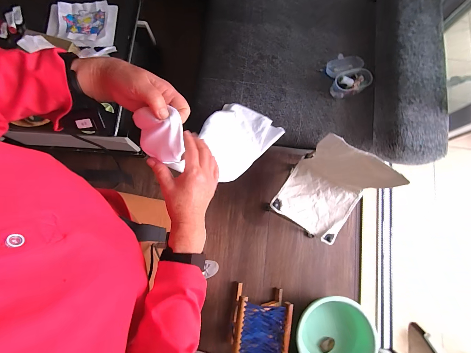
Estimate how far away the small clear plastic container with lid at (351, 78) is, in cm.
92.4
